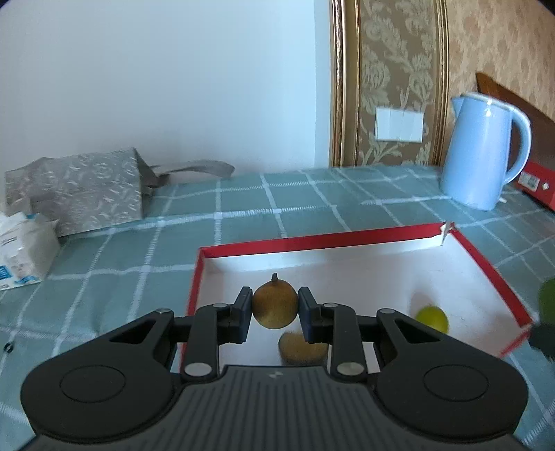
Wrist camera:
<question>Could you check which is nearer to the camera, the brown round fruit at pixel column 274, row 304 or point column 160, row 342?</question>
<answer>point column 160, row 342</answer>
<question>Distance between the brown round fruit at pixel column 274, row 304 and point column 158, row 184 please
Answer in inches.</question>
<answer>about 18.7 inches</answer>
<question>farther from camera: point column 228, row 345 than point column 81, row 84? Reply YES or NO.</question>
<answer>NO</answer>
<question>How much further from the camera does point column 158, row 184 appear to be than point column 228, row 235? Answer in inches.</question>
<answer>about 6.4 inches</answer>
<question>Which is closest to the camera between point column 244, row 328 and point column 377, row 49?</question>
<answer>point column 244, row 328</answer>
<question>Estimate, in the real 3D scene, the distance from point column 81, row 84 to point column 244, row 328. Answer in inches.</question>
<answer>about 29.4 inches</answer>
